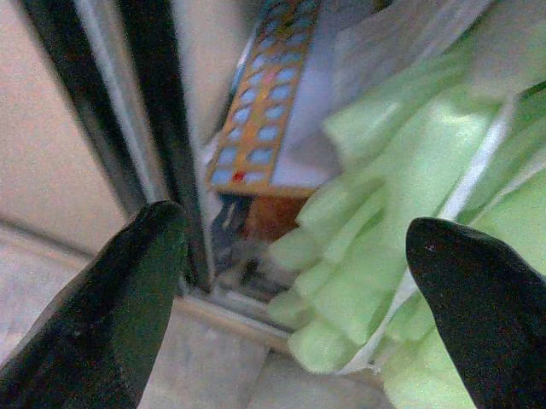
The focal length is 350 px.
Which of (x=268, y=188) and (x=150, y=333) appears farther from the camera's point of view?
(x=268, y=188)

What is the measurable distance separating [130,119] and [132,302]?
0.855 ft

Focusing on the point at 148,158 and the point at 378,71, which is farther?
the point at 378,71

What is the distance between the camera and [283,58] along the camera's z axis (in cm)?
53.7

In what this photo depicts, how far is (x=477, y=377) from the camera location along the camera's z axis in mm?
72

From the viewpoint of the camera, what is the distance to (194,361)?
648 millimetres

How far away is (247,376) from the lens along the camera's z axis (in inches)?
25.41

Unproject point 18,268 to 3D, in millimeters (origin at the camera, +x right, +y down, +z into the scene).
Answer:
(-523, 131, 694)

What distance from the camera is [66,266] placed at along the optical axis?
0.66 metres

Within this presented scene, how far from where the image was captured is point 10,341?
62.5cm

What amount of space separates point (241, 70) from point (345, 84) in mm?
187

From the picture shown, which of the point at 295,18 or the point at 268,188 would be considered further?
the point at 295,18

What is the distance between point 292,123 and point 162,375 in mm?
507

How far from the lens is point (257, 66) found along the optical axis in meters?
0.55

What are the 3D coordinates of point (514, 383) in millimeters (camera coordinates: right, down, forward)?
(42, 32, 61)

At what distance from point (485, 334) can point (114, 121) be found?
296mm

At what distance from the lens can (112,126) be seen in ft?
0.96
